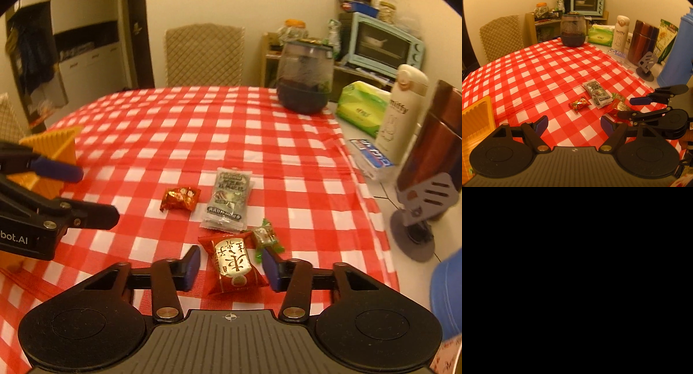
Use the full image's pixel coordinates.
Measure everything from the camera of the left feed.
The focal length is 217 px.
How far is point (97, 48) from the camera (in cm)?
181.9
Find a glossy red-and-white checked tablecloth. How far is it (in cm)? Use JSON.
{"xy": [202, 138], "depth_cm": 35.5}
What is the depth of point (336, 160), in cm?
30.4
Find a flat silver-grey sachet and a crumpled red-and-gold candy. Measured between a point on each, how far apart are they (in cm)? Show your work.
Flat silver-grey sachet: at (228, 201), depth ~ 22.9 cm
Crumpled red-and-gold candy: at (180, 198), depth ~ 23.7 cm
Offset in the image plane ~ 5.3 cm
Depth offset = 23.7 - 22.9 = 0.8 cm
Straight-line distance = sqrt(offset in the image plane**2 + depth offset**2) = sqrt(5.3**2 + 0.8**2) = 5.4 cm
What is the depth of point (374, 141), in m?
0.349
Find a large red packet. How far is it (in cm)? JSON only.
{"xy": [234, 264], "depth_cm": 17.5}
